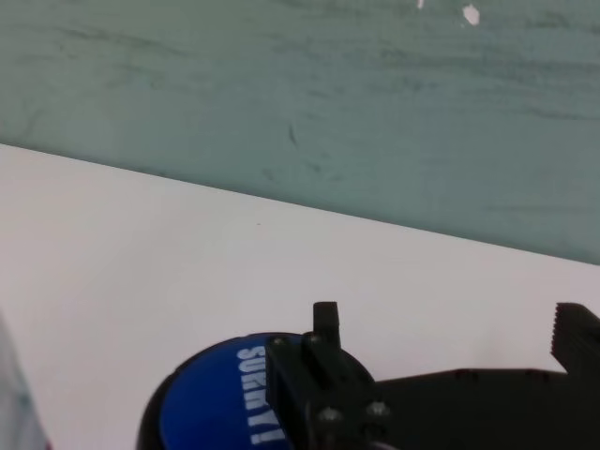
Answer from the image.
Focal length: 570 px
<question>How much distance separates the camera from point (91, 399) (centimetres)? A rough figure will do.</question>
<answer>Estimated at 24cm.</answer>
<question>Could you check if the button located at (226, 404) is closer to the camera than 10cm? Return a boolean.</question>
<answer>False</answer>
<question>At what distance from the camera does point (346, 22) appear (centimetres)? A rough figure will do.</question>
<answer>About 31cm.</answer>
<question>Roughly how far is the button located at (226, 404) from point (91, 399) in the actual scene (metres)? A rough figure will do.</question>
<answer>Around 0.09m.</answer>
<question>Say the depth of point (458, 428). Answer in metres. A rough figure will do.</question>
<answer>0.11m or so.</answer>
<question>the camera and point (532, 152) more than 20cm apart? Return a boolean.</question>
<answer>True</answer>
